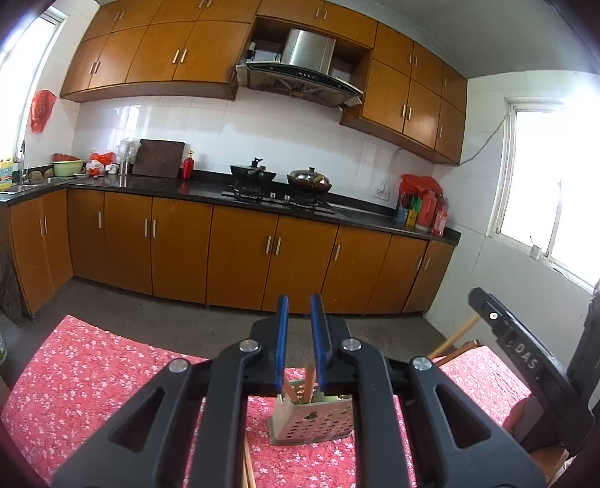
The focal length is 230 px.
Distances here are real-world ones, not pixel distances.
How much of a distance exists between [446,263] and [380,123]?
1284mm

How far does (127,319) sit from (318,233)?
132.3 centimetres

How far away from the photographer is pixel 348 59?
1470 mm

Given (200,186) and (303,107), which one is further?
(303,107)

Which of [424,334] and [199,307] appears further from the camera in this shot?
[424,334]

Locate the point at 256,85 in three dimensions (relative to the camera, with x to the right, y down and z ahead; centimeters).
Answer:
(-31.9, -118.9, 140.3)

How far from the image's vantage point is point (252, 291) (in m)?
1.432

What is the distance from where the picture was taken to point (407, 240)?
1.544 meters

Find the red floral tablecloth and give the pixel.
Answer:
[83,379]

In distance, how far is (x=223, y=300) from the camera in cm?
141.4

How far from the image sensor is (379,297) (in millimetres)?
1668

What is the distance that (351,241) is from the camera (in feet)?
4.771

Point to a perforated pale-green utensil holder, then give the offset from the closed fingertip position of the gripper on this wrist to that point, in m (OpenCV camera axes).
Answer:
[313,420], offset (0.017, 0.176, 0.088)

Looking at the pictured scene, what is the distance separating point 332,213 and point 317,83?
34.30 inches

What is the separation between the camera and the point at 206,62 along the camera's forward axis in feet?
3.422

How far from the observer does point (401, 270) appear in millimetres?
1624

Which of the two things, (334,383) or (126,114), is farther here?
(126,114)

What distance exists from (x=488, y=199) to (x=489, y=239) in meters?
0.322

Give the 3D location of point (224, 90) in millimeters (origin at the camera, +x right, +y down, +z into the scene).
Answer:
(-515, -1062, 1267)
